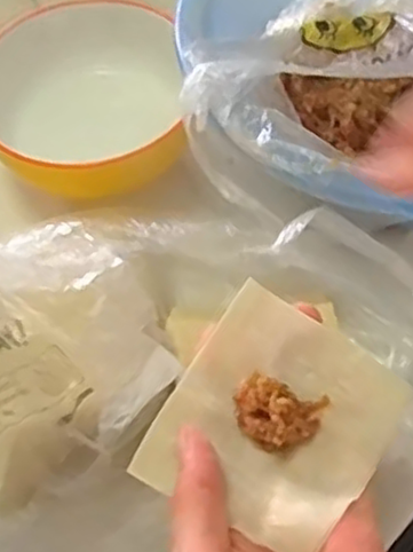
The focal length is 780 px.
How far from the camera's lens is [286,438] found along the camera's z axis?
0.936 ft

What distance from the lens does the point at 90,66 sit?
0.445 meters

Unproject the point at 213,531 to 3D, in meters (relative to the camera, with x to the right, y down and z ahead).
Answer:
(0.002, 0.082, 0.257)

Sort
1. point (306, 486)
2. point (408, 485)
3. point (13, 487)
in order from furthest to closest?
point (408, 485), point (13, 487), point (306, 486)

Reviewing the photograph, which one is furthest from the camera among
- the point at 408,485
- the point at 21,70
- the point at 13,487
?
the point at 21,70

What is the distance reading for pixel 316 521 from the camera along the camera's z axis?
0.271m

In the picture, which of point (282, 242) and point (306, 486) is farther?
point (282, 242)

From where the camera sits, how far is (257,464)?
29.2 centimetres

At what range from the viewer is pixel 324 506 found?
10.79 inches

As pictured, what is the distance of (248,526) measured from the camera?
0.278m

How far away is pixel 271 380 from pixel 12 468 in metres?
0.109

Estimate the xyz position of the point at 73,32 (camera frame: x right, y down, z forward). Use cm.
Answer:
(-7.5, -13.8, 43.9)

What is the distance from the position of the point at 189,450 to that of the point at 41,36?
266mm

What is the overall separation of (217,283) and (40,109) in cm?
14.2

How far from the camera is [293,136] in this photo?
369mm

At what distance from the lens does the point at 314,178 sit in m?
0.349

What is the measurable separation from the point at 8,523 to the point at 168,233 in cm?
13.8

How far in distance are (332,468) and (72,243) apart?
14.9 cm

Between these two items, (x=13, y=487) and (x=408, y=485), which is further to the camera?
(x=408, y=485)

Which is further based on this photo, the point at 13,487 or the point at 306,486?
the point at 13,487

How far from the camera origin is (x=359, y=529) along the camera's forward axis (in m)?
0.268

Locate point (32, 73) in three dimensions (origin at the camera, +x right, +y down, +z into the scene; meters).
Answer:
(-0.097, -0.114, 0.437)

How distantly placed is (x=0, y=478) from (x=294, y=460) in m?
0.117
